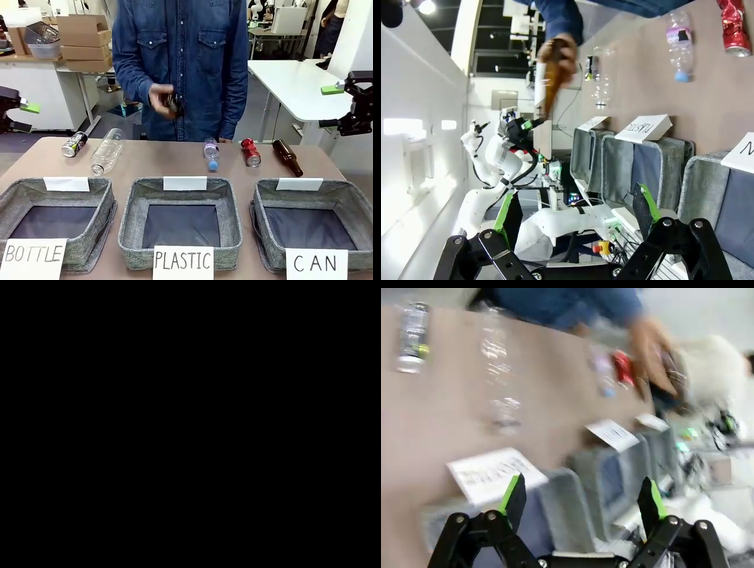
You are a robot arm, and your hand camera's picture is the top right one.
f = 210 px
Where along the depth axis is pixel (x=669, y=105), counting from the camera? I'd estimate 48.7 cm.
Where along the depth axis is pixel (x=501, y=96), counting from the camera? I'd estimate 573.8 cm.
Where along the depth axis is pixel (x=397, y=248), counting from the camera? I'd estimate 151.5 cm.
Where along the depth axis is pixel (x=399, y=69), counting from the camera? I'd estimate 180.6 cm.
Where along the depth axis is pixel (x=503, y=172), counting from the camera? I'd estimate 98.7 cm.
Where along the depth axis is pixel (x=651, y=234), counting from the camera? I'd estimate 9.0 cm.
